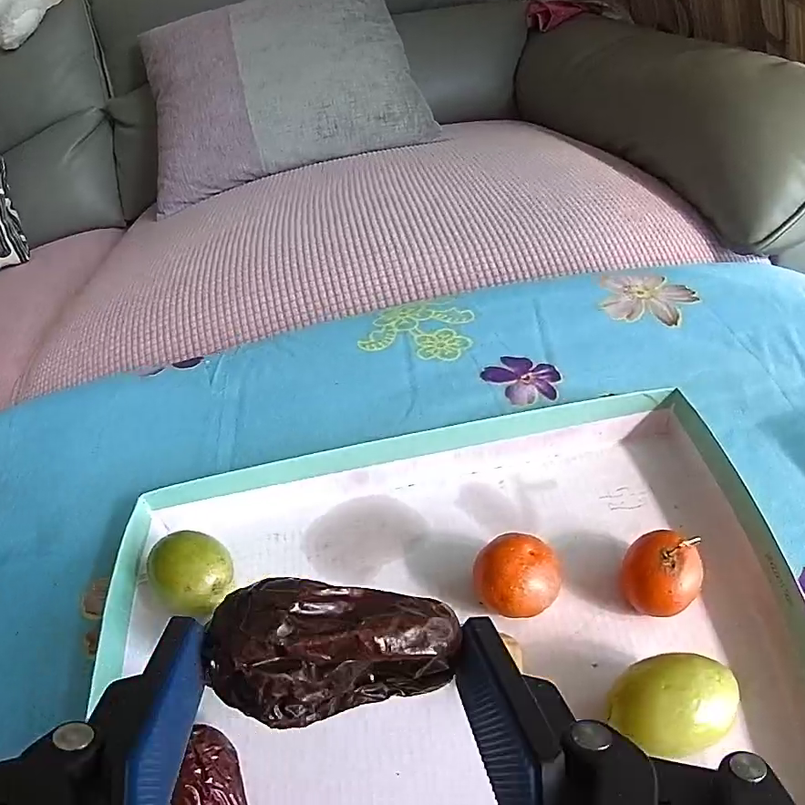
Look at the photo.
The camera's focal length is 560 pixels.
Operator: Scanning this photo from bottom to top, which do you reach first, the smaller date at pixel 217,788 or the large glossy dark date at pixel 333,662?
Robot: the smaller date
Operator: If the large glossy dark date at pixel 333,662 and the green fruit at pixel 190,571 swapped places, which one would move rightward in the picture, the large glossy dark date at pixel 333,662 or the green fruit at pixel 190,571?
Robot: the green fruit
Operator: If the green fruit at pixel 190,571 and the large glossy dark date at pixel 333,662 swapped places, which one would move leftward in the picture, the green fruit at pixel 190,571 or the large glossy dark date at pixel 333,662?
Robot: the large glossy dark date
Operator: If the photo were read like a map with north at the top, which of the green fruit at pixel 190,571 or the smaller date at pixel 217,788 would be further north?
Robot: the green fruit
